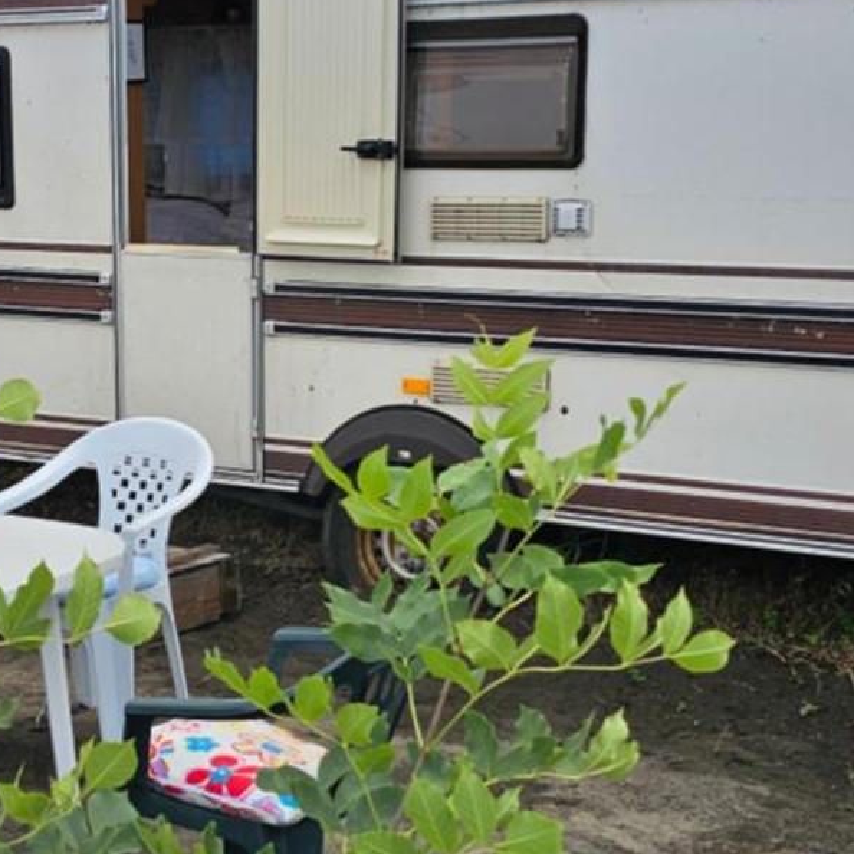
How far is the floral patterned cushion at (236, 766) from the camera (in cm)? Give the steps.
Edge pixels: (152, 725), (318, 773)
True size ≈ 31.7 cm
Apparent size = sqrt((318 - 152)^2 + (773 - 725)^2) = 173 px
Focal length ≈ 1600 px
Distance = focal length * true size / apparent size = 1600 * 31.7 / 173 = 293.2 cm
